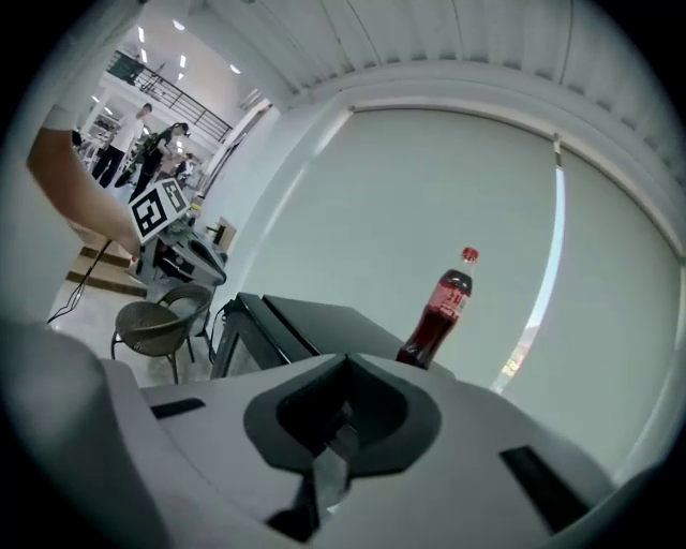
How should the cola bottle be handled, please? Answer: Please grip it gently but firmly around the body and keep it upright, so it isn't squashed or knocked over.
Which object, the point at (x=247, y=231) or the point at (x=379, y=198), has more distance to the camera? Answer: the point at (x=247, y=231)
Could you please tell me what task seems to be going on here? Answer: The gripper seems to be approaching a drink that stands on a dark surface, probably to pick it up.
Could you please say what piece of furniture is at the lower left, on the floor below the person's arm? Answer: It is a chair with a rounded back and thin dark legs.
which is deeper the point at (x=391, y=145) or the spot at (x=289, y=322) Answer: the point at (x=391, y=145)
